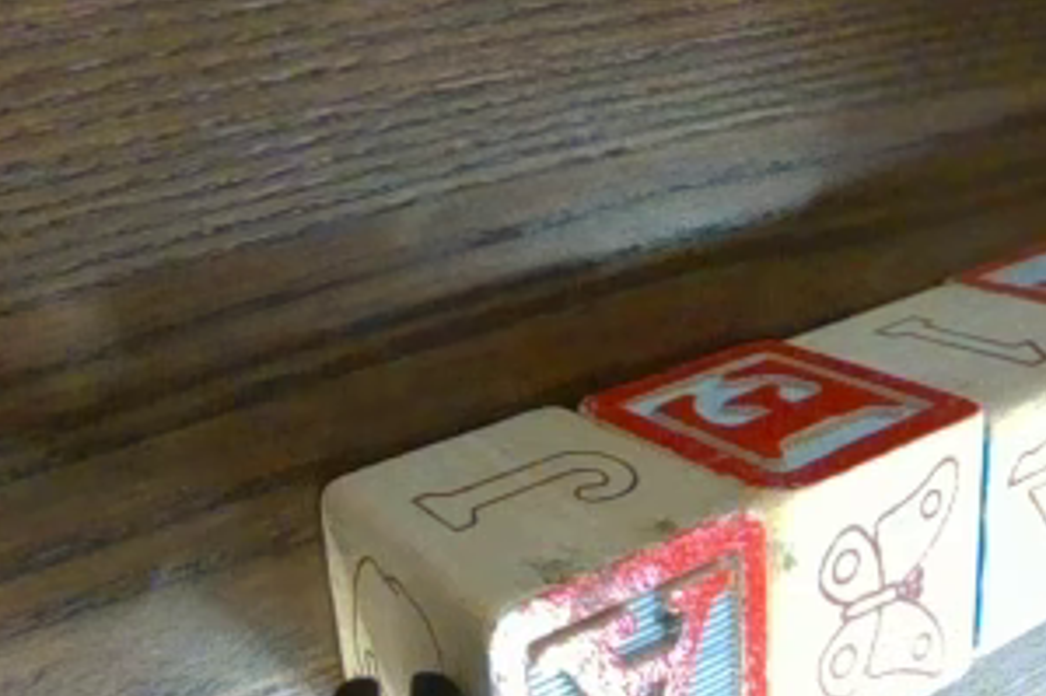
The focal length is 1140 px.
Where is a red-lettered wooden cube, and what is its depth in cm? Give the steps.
Position in the image: (841, 442)
Endpoints: (748, 347), (930, 693)
Size in pixels = √((930 - 748)² + (693 - 347)²) = 391 px
True size ≈ 4.1 cm
Distance from the camera = focal length × true size / size in pixels = 1140 × 4.1 / 391 = 12.0 cm
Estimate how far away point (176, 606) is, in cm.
10.8
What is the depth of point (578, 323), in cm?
12.3
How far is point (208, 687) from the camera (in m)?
0.111
